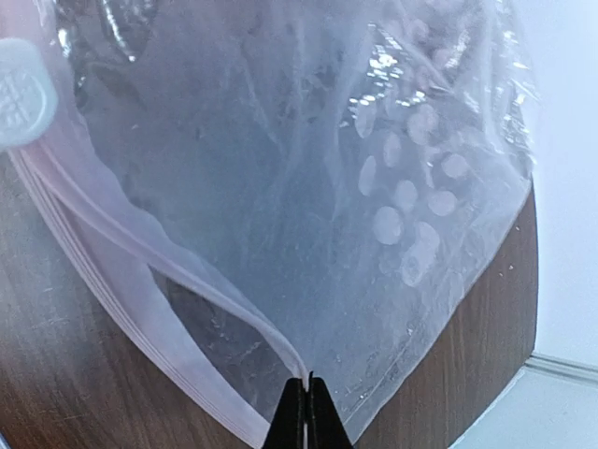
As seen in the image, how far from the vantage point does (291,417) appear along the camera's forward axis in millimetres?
69

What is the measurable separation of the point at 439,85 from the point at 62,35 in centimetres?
33.8

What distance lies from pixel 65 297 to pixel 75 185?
0.063 m

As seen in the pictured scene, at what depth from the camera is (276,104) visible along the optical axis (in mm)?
201

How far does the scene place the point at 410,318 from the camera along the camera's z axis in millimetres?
268

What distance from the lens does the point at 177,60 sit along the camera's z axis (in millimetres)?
167

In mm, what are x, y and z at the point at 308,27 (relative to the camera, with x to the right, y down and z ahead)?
(4, -152, 216)

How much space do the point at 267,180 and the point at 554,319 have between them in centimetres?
60.1

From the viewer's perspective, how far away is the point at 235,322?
186 millimetres

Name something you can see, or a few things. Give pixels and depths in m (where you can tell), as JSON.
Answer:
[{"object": "slider", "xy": [19, 94]}, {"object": "zipper strip", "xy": [234, 303], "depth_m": 0.186}]

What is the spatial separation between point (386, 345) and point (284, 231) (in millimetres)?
139

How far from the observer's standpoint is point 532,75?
1.314 ft

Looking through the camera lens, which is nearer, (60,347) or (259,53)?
(60,347)

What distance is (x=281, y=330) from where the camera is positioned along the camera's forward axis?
0.663 feet

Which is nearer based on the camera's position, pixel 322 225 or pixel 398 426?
pixel 322 225

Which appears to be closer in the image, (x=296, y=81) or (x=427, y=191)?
(x=296, y=81)

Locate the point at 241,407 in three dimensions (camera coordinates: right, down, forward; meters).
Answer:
(-0.042, 0.125, 0.187)

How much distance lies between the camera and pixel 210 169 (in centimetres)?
18.0
